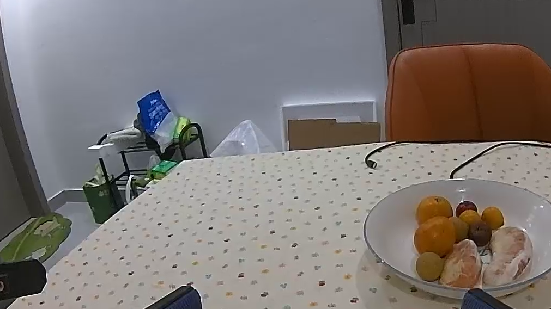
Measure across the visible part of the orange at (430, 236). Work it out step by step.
Actual size ≈ 4.1 cm
Endpoints: (414, 236), (455, 236)
Apparent size = 455 - 414 = 41 px
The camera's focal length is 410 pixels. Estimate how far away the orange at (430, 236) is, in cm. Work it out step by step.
Depth = focal length × actual size / apparent size = 410 × 4.1 / 41 = 41.0 cm
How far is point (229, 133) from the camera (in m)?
2.095
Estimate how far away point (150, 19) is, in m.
1.891
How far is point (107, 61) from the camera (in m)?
2.041
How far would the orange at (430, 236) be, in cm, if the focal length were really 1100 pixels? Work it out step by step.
Depth = focal length × actual size / apparent size = 1100 × 4.1 / 41 = 110.0 cm
